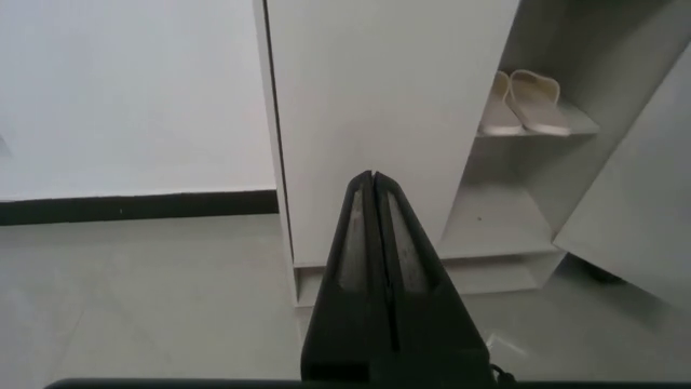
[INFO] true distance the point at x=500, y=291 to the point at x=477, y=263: 2.8 inches
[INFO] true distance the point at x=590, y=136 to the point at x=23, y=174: 42.0 inches
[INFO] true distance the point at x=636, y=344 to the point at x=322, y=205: 27.0 inches
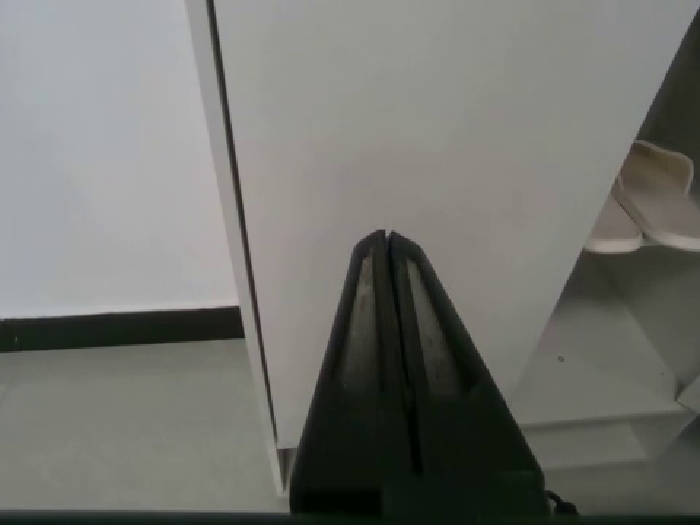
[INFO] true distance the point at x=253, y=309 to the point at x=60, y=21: 13.9 inches
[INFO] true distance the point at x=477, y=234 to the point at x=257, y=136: 6.3 inches
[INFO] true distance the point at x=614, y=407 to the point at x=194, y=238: 22.1 inches
